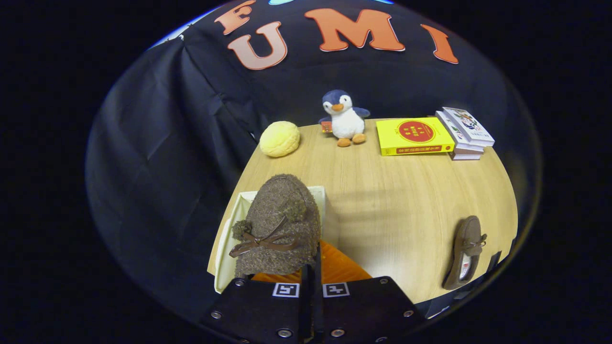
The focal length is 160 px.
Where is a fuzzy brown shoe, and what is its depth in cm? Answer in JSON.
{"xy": [279, 224], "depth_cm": 12.1}
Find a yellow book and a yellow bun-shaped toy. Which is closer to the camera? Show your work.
Yellow book: at (413, 136), depth ≈ 42.5 cm
Yellow bun-shaped toy: at (279, 138), depth ≈ 54.4 cm
Comparison: 42.5 < 54.4
Closer to the camera: yellow book
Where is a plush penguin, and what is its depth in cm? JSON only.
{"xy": [344, 118], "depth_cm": 49.9}
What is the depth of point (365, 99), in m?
0.615
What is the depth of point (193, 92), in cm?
59.3
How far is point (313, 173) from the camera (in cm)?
51.6
